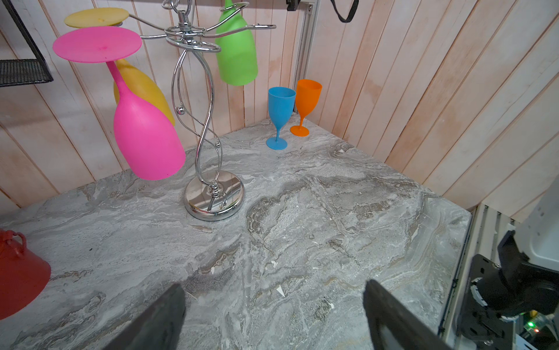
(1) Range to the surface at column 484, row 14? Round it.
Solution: 0.46 metres
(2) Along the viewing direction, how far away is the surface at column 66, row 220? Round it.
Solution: 0.41 metres
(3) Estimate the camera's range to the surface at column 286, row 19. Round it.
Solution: 0.68 metres
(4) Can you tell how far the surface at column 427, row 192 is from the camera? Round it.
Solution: 0.59 metres
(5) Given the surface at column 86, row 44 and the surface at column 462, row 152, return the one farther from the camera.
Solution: the surface at column 462, row 152
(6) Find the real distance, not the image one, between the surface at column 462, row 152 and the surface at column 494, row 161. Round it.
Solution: 0.07 metres
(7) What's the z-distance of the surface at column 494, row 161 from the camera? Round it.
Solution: 0.54 metres
